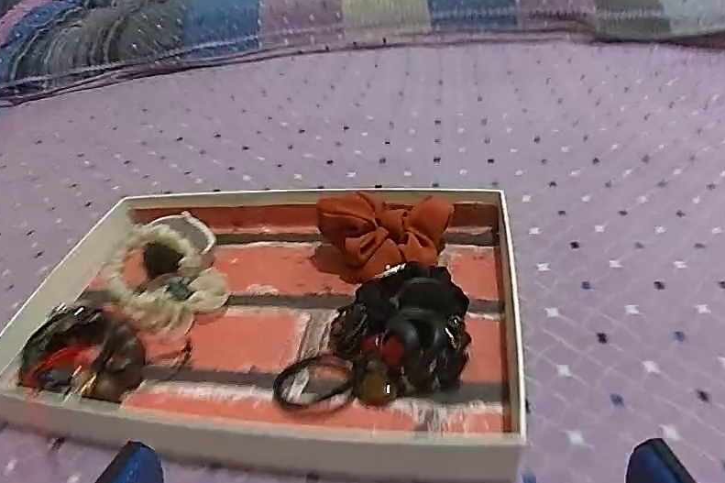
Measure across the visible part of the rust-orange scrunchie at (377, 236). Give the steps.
Actual span ~ 8.7 cm
Opposite edges: (326, 240), (446, 227)
Span in the image = sqrt((446 - 326)**2 + (240 - 227)**2) = 121 px
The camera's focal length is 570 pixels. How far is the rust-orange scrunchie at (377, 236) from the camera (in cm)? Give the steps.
Depth = focal length * actual span / span in the image = 570 * 8.7 / 121 = 41.0 cm
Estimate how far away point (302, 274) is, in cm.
40.9
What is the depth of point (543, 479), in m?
0.255
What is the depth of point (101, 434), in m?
0.280
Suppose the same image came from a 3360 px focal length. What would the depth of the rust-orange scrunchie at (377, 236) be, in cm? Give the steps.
Depth = focal length * actual span / span in the image = 3360 * 8.7 / 121 = 241.6 cm
